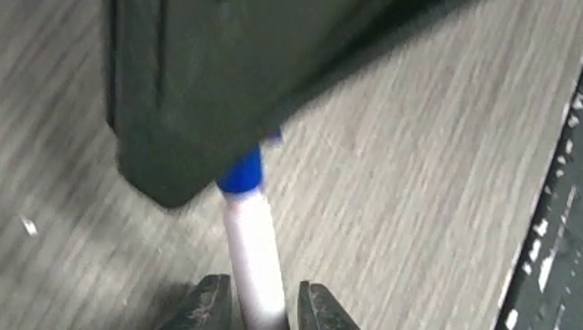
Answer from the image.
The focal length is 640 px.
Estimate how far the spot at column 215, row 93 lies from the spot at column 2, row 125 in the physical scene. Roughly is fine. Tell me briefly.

About 66mm, straight-line.

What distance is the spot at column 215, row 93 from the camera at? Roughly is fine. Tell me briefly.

Approximately 91mm.

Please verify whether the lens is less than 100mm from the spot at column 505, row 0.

No.

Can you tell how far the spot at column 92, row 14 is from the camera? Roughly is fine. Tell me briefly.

I'd say 150mm.

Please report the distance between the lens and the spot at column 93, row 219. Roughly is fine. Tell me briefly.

Somewhere near 139mm.

